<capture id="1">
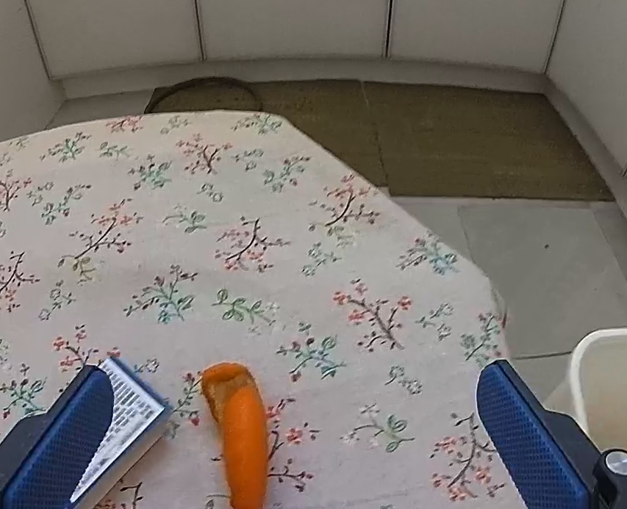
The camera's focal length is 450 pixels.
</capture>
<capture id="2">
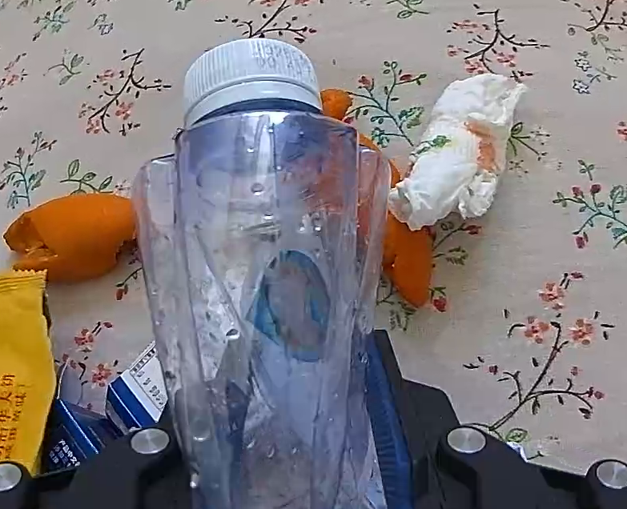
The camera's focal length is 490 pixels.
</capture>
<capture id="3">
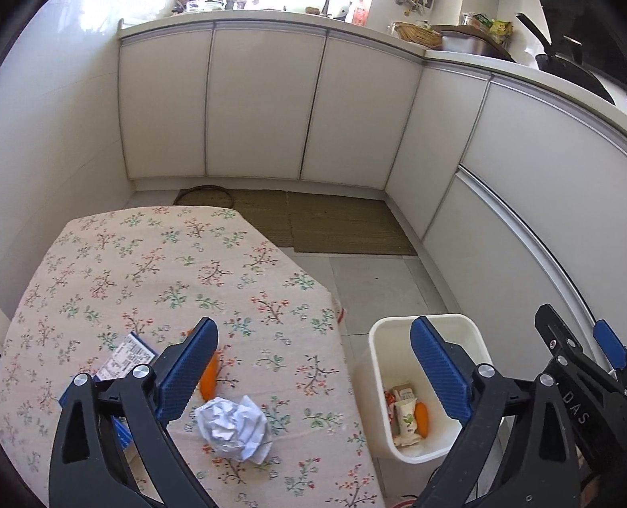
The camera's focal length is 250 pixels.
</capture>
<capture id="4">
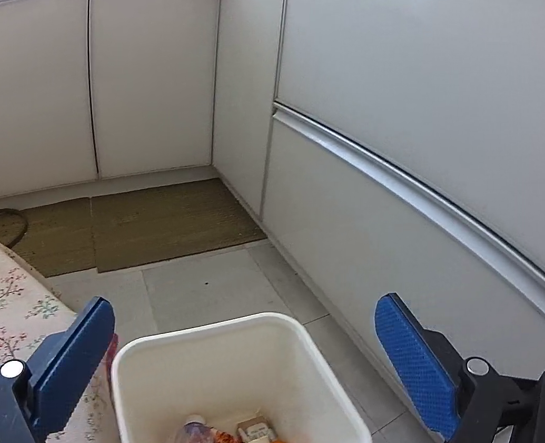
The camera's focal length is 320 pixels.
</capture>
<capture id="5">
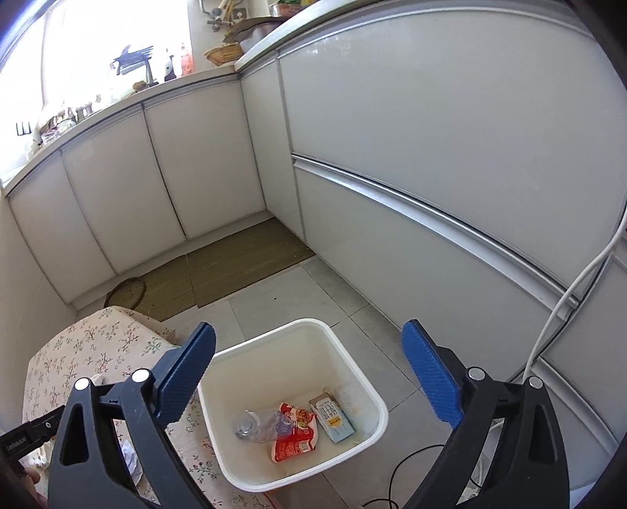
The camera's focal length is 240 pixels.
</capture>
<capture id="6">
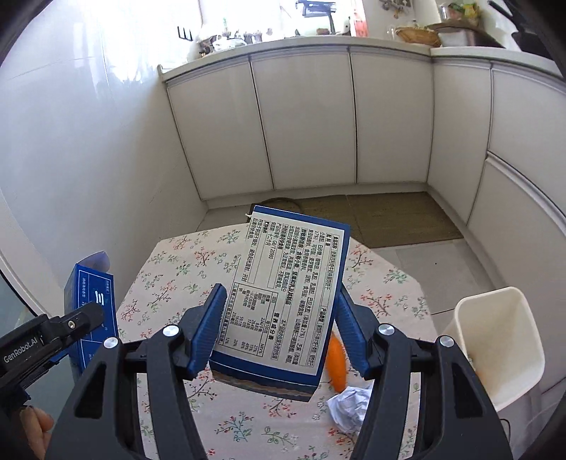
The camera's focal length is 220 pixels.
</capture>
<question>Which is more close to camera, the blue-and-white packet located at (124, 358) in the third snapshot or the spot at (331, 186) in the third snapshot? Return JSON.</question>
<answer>{"estimate": "blue-and-white packet located at (124, 358) in the third snapshot"}</answer>
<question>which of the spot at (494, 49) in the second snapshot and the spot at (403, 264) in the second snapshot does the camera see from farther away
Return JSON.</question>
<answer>{"estimate": "spot at (494, 49) in the second snapshot"}</answer>
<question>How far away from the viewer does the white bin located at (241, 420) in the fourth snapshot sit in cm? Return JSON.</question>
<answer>{"estimate_cm": 47.8}</answer>
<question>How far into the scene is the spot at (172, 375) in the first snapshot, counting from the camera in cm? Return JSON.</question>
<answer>{"estimate_cm": 27.6}</answer>
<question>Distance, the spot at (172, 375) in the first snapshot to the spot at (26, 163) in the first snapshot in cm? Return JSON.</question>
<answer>{"estimate_cm": 29.4}</answer>
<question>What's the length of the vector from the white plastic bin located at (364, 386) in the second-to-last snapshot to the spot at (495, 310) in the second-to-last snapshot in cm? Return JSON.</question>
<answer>{"estimate_cm": 22.5}</answer>
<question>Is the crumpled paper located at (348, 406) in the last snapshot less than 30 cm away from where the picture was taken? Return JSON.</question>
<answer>{"estimate": true}</answer>
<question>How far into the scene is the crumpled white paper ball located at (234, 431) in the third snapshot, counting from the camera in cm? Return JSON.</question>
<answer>{"estimate_cm": 16.0}</answer>
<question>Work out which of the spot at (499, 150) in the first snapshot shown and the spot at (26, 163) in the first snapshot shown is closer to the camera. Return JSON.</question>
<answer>{"estimate": "spot at (26, 163) in the first snapshot shown"}</answer>
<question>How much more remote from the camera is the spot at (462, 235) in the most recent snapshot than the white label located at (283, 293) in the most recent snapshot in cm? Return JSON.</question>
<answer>{"estimate_cm": 61.1}</answer>
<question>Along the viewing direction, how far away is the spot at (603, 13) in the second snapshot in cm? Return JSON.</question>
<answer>{"estimate_cm": 23.5}</answer>
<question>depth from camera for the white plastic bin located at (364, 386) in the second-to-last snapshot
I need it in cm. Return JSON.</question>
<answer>{"estimate_cm": 28.6}</answer>
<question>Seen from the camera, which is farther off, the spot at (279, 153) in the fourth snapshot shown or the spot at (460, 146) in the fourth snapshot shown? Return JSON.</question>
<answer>{"estimate": "spot at (279, 153) in the fourth snapshot shown"}</answer>
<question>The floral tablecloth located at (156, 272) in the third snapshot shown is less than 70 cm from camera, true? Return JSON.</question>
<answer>{"estimate": true}</answer>
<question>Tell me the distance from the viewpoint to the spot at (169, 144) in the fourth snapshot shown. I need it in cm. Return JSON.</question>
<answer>{"estimate_cm": 104.1}</answer>
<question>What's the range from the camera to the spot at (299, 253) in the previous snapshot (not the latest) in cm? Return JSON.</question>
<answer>{"estimate_cm": 97.3}</answer>
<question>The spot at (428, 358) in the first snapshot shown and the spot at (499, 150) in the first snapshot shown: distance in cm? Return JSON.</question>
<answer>{"estimate_cm": 71.9}</answer>
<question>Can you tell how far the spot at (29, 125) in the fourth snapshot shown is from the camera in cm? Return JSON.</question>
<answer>{"estimate_cm": 75.0}</answer>
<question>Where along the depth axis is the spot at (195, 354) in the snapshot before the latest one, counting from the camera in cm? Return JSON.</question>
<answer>{"estimate_cm": 8.4}</answer>
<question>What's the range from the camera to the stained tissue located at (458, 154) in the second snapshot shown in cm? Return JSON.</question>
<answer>{"estimate_cm": 17.3}</answer>
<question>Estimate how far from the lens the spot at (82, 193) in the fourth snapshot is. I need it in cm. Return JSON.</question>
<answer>{"estimate_cm": 98.7}</answer>
